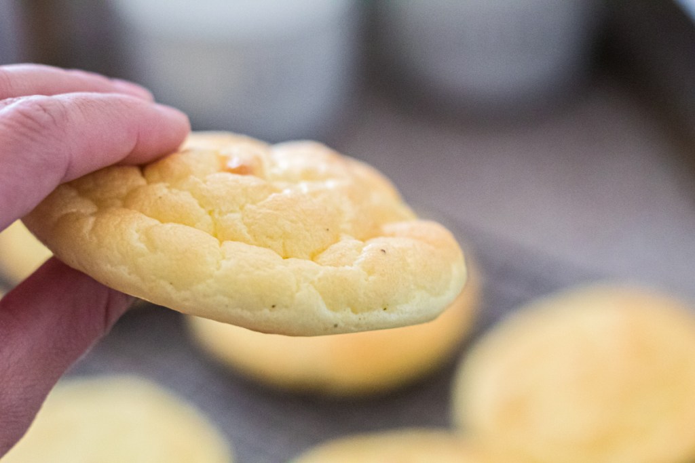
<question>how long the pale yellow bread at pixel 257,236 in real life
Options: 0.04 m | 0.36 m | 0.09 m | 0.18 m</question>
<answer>0.09 m</answer>
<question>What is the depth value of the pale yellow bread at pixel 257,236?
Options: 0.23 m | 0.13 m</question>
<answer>0.23 m</answer>
